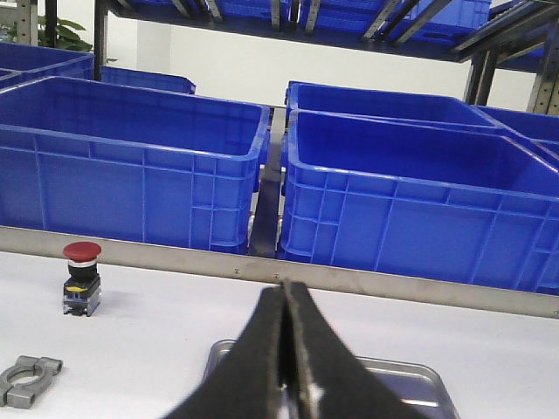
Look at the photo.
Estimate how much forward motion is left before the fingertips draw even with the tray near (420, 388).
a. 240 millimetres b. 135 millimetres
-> a.
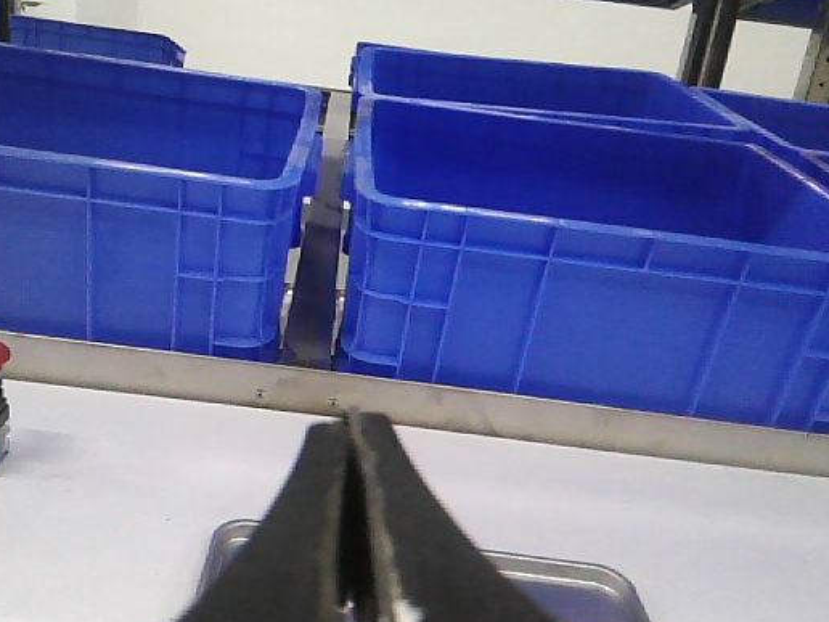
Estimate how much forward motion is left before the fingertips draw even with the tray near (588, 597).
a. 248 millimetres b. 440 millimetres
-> a.
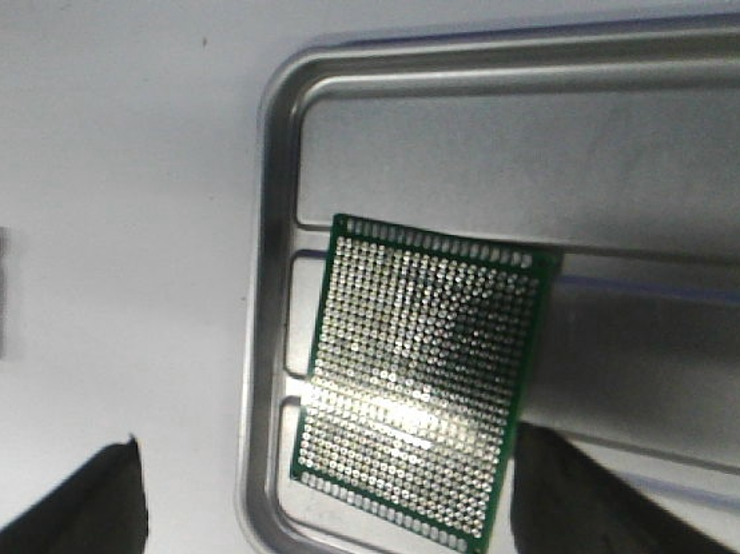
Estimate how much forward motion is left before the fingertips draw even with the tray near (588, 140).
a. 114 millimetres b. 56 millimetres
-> b.
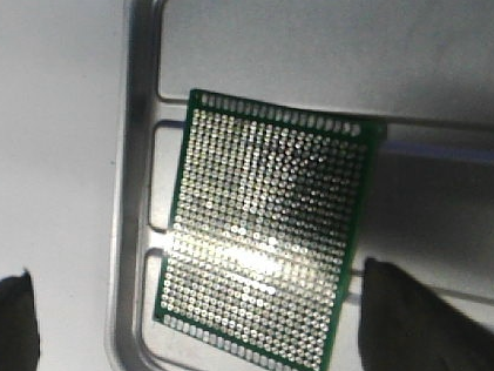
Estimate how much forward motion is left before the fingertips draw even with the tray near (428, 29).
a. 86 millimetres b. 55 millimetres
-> b.
